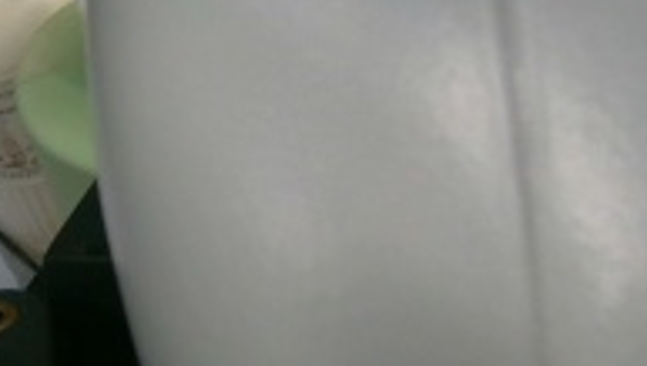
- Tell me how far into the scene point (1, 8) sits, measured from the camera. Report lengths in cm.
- Roughly 21.0 cm from the viewpoint.
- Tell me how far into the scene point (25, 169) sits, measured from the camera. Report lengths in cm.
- Roughly 24.8 cm from the viewpoint.
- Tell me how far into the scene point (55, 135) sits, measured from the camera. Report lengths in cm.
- Roughly 18.2 cm from the viewpoint.
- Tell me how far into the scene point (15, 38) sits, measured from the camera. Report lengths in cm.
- Roughly 21.0 cm from the viewpoint.
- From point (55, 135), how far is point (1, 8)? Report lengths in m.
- I'd say 0.056 m.
